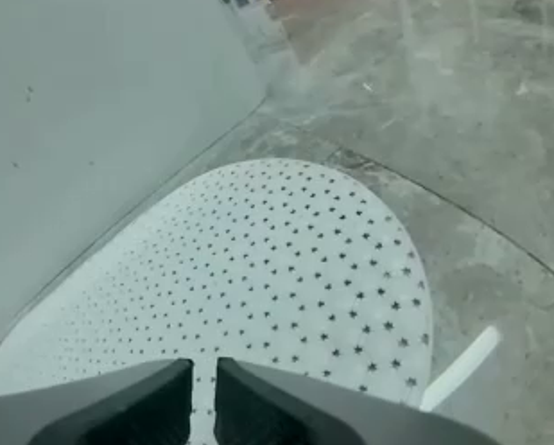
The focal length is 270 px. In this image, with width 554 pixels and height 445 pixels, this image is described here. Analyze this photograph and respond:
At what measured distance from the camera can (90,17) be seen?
0.765 ft

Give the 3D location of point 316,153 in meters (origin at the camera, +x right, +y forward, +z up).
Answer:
(0.044, 0.301, 0.075)

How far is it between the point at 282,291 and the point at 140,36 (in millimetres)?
349

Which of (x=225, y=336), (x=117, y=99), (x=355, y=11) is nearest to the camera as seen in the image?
(x=225, y=336)

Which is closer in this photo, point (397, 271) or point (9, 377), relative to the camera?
point (397, 271)

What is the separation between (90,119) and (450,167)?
16.01 inches

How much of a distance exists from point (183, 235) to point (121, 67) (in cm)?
23.6

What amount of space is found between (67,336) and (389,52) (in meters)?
0.61

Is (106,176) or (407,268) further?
(106,176)

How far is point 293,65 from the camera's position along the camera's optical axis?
19.21 inches

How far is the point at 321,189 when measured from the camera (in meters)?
0.26

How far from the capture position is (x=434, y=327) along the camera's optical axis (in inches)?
6.35

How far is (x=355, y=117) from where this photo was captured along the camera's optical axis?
1.036 feet

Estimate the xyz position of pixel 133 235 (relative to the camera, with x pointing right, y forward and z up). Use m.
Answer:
(-0.192, 0.331, -0.018)

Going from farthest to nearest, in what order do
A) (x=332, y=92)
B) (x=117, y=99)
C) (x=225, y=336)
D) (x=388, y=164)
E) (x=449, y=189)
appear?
1. (x=332, y=92)
2. (x=117, y=99)
3. (x=388, y=164)
4. (x=449, y=189)
5. (x=225, y=336)

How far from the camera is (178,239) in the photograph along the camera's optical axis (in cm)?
29.1

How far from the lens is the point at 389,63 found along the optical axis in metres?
0.37

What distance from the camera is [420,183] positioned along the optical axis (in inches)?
9.00

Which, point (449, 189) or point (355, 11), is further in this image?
point (355, 11)

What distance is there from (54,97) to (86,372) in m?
0.33

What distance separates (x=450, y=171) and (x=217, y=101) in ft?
1.03

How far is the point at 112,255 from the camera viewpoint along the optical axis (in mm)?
322

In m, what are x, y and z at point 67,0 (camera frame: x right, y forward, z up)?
(-0.229, 0.207, 0.272)
